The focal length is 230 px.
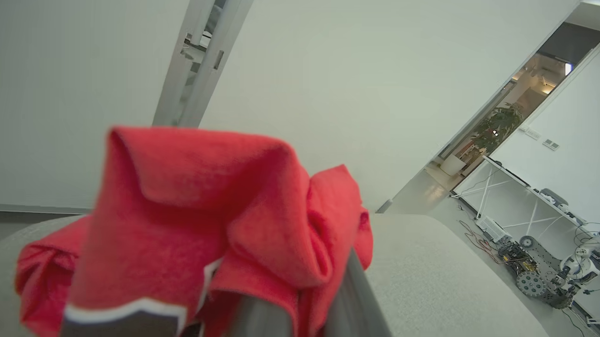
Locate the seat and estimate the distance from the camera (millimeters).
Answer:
(432,272), 478 millimeters

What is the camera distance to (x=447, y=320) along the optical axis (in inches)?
14.76

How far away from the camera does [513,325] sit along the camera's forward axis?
0.50m

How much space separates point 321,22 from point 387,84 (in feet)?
0.92

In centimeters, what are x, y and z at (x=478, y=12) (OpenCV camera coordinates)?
(48.4, -42.3, 60.4)

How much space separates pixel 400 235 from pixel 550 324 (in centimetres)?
212.9

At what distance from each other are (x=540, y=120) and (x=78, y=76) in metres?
4.16

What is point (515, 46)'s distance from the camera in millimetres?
775

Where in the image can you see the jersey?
[194,220]

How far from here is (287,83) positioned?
520 millimetres

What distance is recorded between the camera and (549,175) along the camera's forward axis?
2.56 m

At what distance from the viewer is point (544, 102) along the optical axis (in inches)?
108.84

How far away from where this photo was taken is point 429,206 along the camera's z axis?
2.45 meters

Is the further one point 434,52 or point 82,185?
point 434,52

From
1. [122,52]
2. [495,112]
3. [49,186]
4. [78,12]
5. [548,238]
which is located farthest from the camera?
[495,112]

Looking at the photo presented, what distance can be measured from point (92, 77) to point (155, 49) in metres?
0.11

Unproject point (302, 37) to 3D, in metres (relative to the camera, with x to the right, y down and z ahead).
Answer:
(0.005, -0.267, 0.467)

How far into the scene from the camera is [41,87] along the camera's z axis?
337mm
